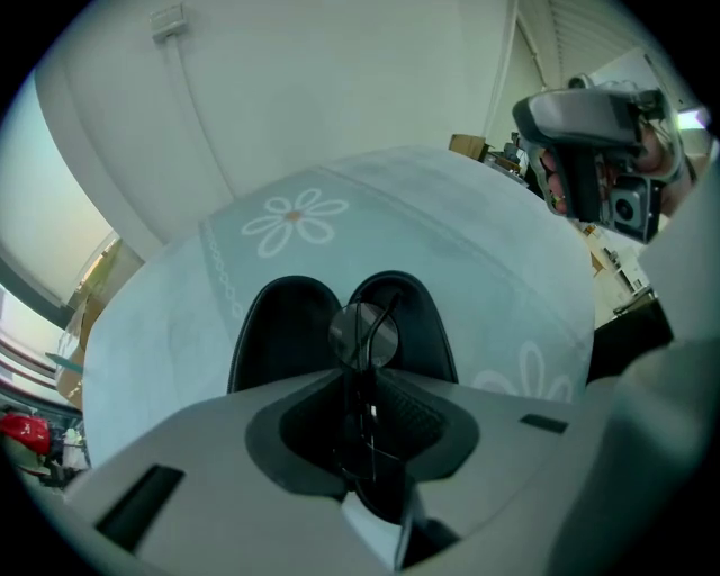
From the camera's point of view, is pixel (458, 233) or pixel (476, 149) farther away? pixel (476, 149)
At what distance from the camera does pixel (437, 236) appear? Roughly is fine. 20 cm
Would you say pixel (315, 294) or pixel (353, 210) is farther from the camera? pixel (353, 210)
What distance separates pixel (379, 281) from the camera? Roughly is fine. 14 cm
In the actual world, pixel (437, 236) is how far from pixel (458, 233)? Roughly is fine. 4 cm
